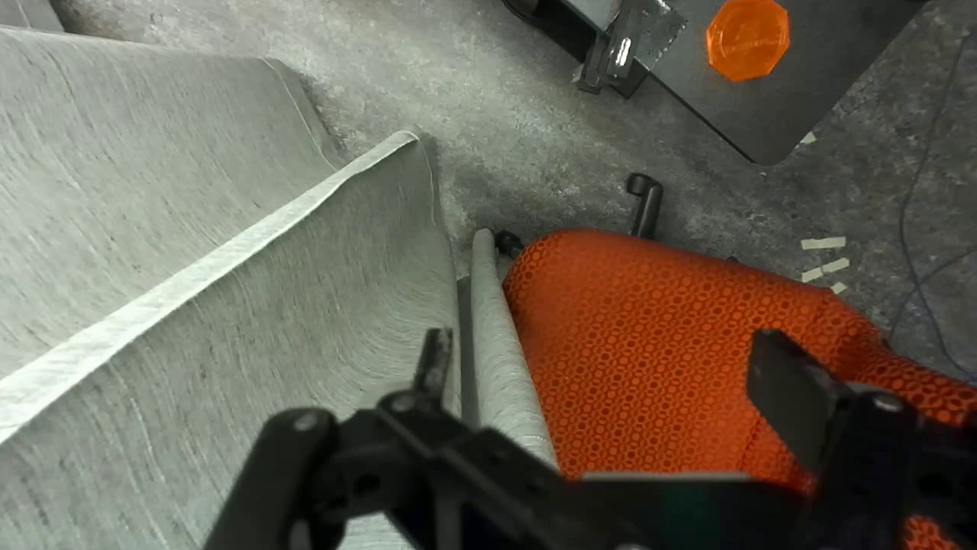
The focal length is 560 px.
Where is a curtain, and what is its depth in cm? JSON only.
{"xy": [329, 305], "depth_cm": 53.9}
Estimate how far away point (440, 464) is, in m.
0.093
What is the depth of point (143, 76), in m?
0.706
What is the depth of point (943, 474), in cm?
11.2
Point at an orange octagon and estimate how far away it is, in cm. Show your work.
Position in the image: (749, 38)
Edges: (705, 41), (790, 41)
Apparent span = 790 - 705 = 85 px
True span ≈ 6.6 cm
Distance from the camera = focal length * true span / apparent span = 560 * 6.6 / 85 = 43.5 cm
